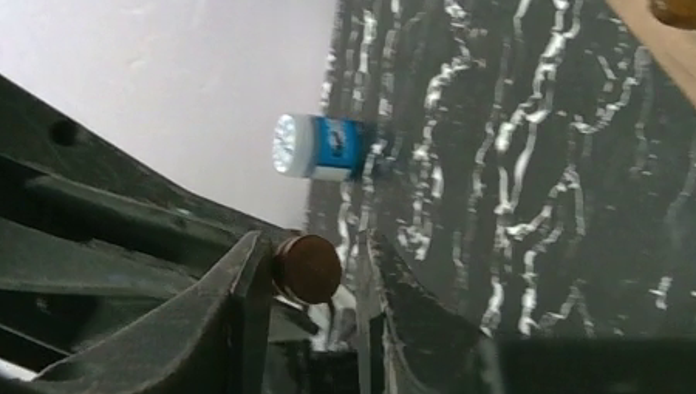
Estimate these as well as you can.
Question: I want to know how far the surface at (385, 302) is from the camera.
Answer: About 99 millimetres

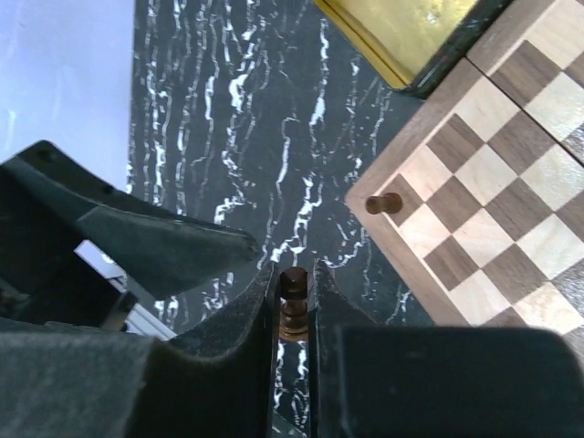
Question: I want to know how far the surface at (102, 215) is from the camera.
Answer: About 189 millimetres

